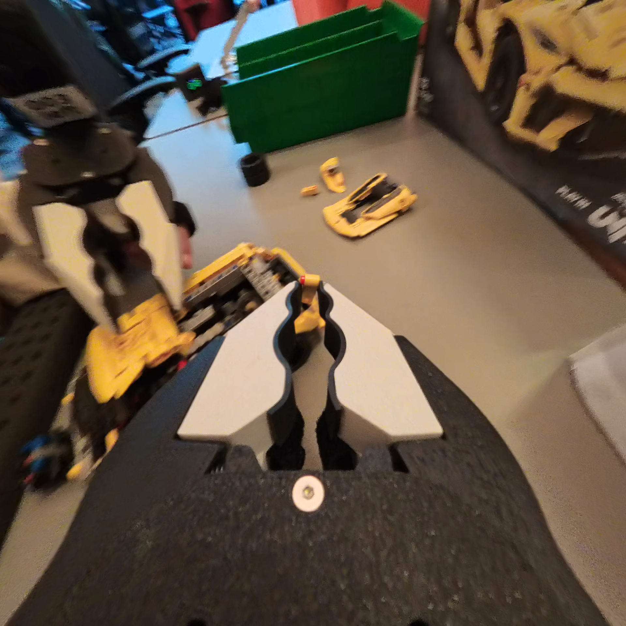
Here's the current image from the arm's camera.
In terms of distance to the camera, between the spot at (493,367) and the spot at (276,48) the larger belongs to the spot at (276,48).
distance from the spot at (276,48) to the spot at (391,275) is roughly 529 millimeters
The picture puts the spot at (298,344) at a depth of 214 millimeters.
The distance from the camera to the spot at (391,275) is 259 millimeters.
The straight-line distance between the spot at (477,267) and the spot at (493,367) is 97 millimeters.
